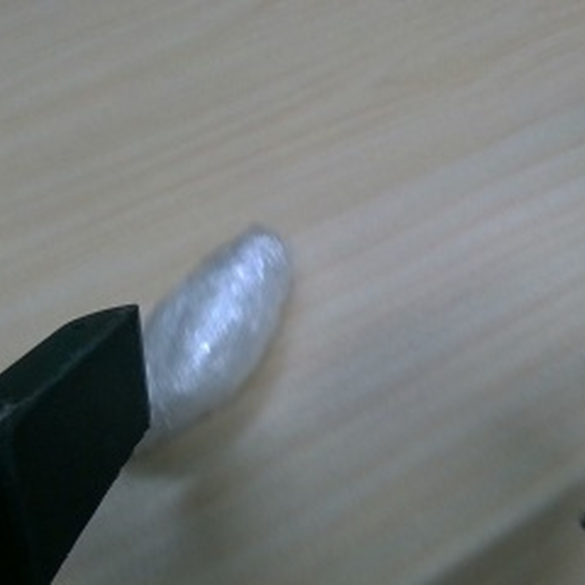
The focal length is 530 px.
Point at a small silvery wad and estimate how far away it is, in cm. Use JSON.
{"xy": [223, 322], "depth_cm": 11.7}
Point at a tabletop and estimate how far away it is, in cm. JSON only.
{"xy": [500, 157], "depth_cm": 15.5}
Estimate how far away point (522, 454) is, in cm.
10.8
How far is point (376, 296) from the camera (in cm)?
13.2
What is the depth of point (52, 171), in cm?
16.5
